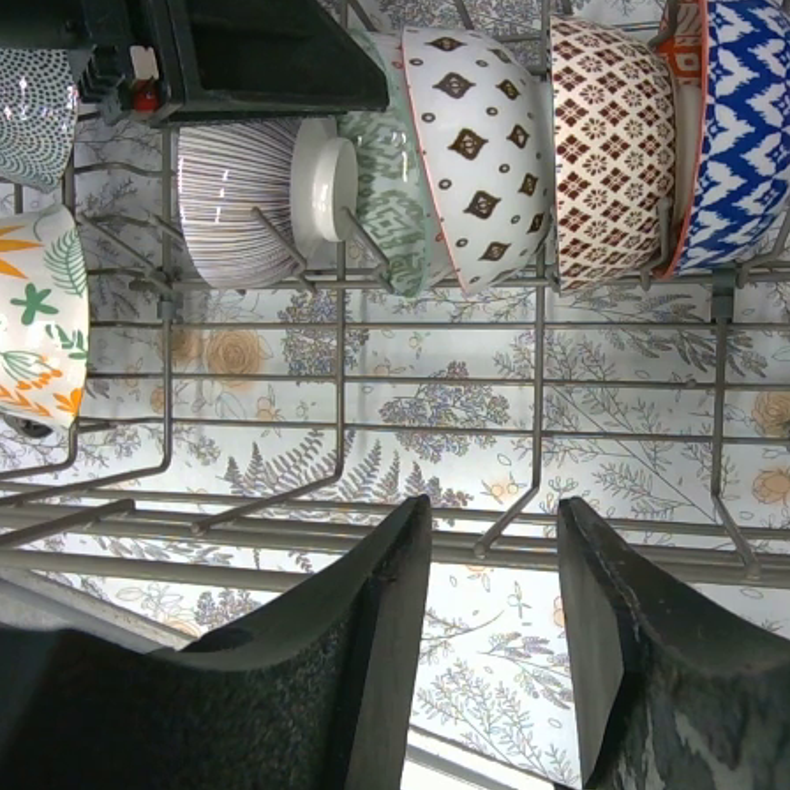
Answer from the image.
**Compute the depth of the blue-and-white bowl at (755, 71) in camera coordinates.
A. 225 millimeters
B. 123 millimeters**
A

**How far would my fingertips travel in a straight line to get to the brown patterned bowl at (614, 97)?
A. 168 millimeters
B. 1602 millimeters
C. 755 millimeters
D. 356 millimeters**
A

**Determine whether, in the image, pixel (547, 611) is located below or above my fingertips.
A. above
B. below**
B

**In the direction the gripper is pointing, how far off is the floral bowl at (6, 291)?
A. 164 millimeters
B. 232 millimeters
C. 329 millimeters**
A

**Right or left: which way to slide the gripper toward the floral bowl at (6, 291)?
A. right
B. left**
B

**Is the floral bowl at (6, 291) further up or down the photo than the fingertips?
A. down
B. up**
B

